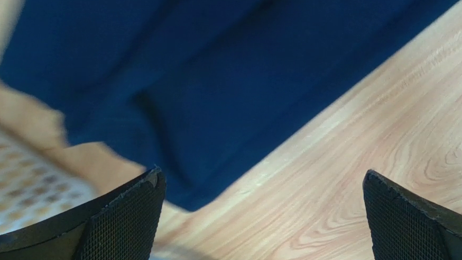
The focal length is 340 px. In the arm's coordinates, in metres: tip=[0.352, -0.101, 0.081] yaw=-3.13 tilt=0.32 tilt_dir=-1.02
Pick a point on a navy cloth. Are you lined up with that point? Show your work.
Navy cloth: pixel (239, 36)
Going straight down, the gripper lands at: (285, 96)
Error right in the picture ≈ -0.028 m
Error up in the picture ≈ 0.035 m
Picture right, in the arm's axes = (cos(yaw), sin(yaw)) = (cos(-3.13), sin(-3.13)) = (-1.000, -0.012)
Picture up, in the arm's axes = (-sin(yaw), cos(yaw)) = (0.012, -1.000)
Move = error right × picture right + error up × picture up = -0.028 × (-1.000, -0.012) + 0.035 × (0.012, -1.000) = (0.028, -0.035) m
New position = tip + move = (0.352, -0.101) + (0.028, -0.035) = (0.380, -0.136) m
Length of the move = √(0.028² + (-0.035)²) = 0.045 m
Lined up (within 0.02 m)? 0.045 ≥ 0.02, so no
